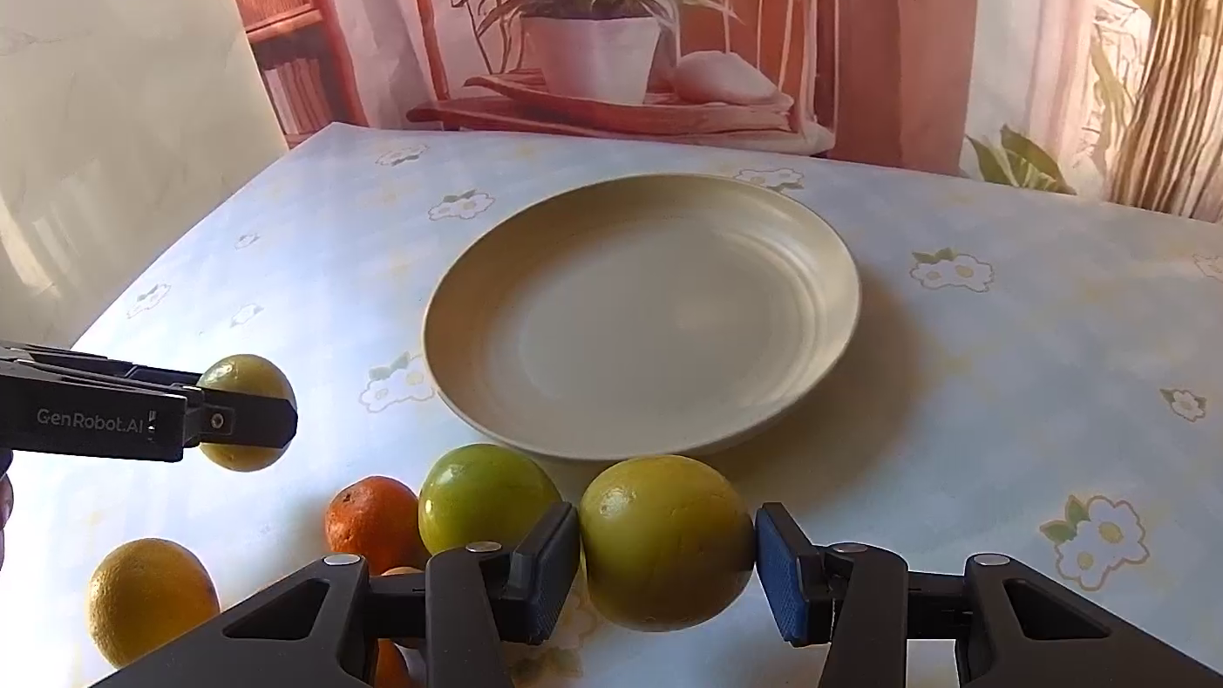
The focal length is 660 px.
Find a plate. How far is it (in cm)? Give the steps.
Pixel: (646, 313)
Endpoints: (423, 338), (860, 294)
Size in the image = √((860 - 423)² + (338 - 294)²) = 439 px
Physical size ≈ 19.3 cm
Distance from the camera = focal length × physical size / size in the image = 660 × 19.3 / 439 = 29.0 cm
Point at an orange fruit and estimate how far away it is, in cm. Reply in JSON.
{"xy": [370, 518], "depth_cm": 20.5}
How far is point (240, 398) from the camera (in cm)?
18.5
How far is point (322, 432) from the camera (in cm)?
27.9
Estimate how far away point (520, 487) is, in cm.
20.2
